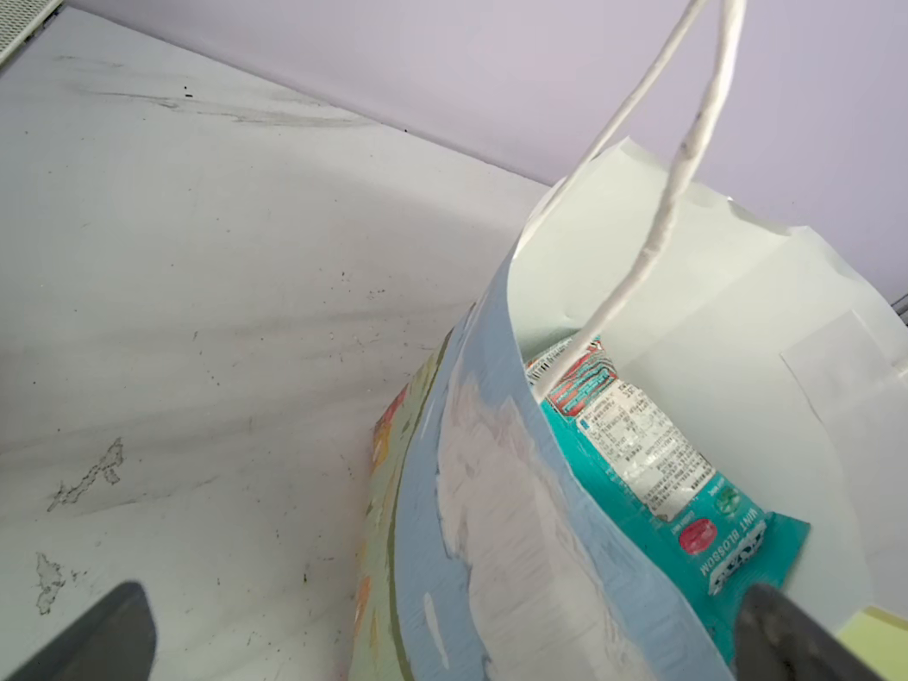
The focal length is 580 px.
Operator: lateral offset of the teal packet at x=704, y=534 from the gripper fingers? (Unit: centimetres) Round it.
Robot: Right by 11 cm
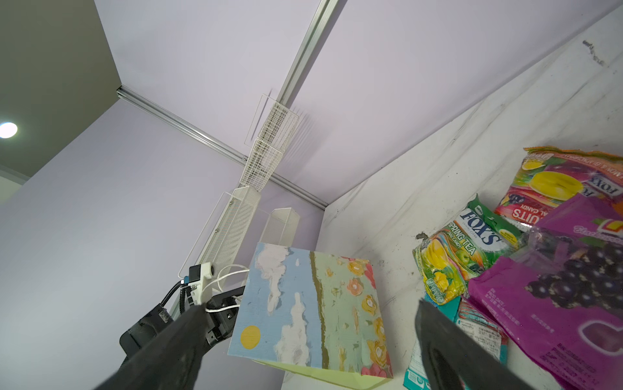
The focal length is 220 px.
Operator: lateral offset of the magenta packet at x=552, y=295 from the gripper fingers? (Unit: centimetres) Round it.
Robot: Right by 22 cm
